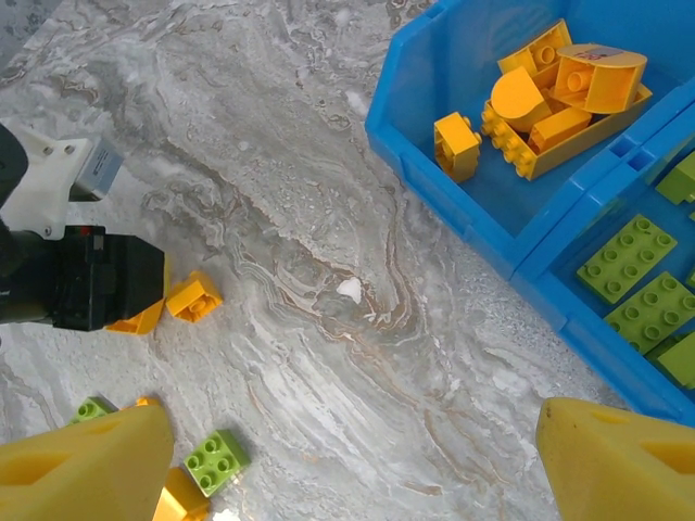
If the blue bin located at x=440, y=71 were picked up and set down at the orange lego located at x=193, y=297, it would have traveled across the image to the left.
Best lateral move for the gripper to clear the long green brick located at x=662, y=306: left.
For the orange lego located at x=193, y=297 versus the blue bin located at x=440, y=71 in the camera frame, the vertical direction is down.
